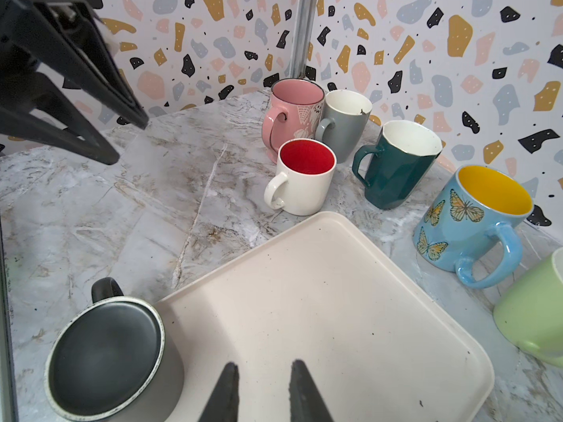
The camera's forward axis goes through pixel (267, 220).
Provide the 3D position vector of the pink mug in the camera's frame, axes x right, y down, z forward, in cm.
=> (4.0, -14.9, 42.1)
